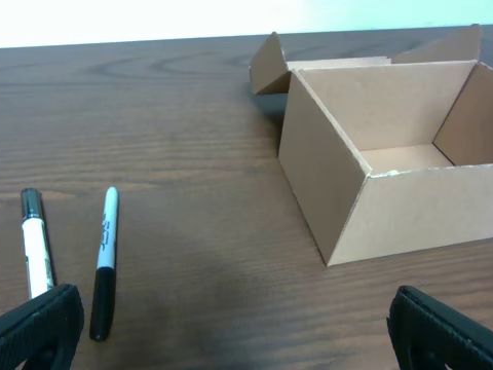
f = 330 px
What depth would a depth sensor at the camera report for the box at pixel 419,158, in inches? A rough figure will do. 14
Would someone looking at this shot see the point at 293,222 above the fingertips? yes
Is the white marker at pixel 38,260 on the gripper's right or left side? left
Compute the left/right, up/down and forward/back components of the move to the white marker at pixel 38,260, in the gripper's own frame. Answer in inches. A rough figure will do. left by 6, down by 3, forward by 5
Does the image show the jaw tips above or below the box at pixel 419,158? below
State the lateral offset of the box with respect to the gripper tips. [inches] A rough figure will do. right by 8
